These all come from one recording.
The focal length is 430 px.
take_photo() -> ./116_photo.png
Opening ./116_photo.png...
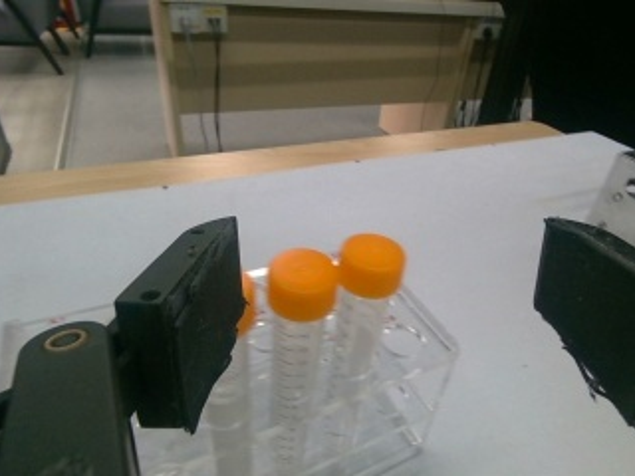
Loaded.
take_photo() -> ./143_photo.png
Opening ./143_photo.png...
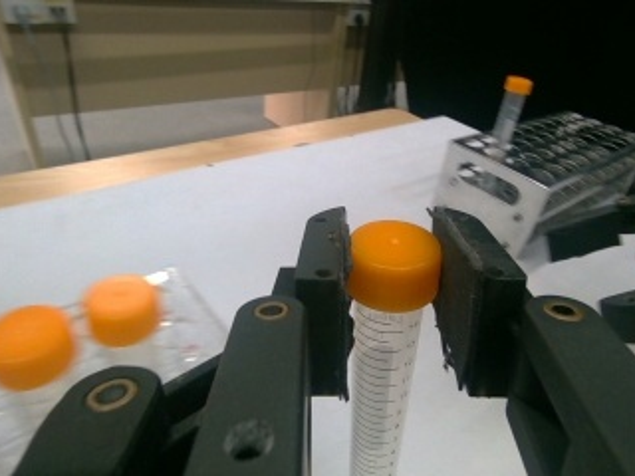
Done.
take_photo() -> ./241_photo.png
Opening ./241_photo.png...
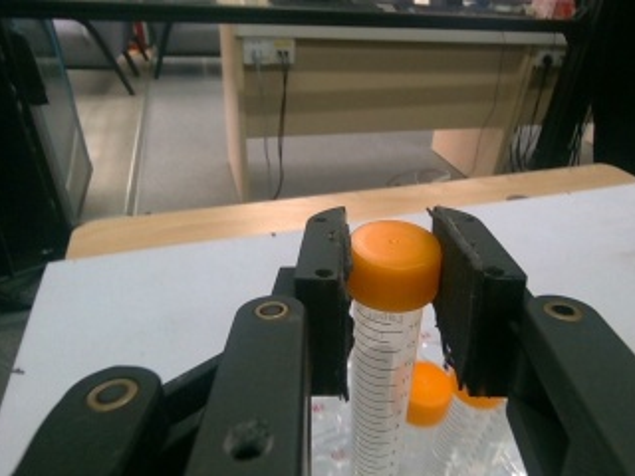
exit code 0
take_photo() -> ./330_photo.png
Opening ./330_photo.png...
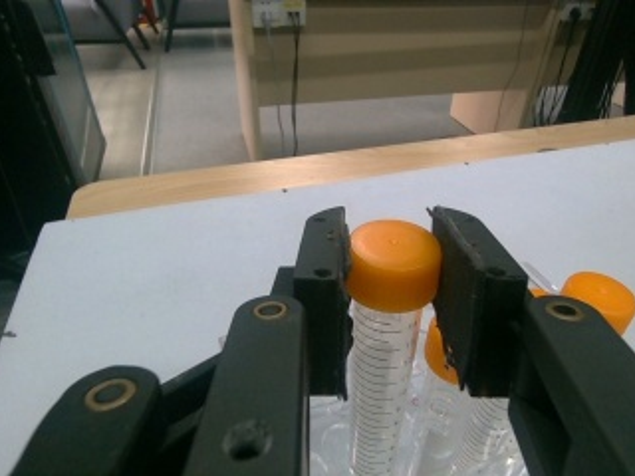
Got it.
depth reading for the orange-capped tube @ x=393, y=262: 0.094 meters
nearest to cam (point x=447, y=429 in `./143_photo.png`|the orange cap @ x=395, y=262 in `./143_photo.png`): the orange cap @ x=395, y=262 in `./143_photo.png`
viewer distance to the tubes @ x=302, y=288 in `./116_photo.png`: 0.119 meters
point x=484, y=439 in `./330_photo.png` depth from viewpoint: 0.140 meters
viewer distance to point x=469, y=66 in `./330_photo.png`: 1.597 meters
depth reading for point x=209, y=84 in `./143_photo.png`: 1.593 meters
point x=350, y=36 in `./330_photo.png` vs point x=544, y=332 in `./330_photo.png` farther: point x=350, y=36 in `./330_photo.png`
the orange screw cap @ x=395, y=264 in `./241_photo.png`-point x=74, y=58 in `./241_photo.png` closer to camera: the orange screw cap @ x=395, y=264 in `./241_photo.png`
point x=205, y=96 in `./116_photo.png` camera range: 1.498 meters
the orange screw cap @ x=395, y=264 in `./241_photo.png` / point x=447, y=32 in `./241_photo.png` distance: 1.654 meters
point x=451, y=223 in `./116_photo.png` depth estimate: 0.381 meters
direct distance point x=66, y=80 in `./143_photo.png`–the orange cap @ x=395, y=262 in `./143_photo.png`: 1.553 meters
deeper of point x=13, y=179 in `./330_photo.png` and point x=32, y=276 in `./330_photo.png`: point x=13, y=179 in `./330_photo.png`
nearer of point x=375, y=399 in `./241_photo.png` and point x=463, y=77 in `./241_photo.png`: point x=375, y=399 in `./241_photo.png`
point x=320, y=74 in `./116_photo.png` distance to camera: 1.582 meters
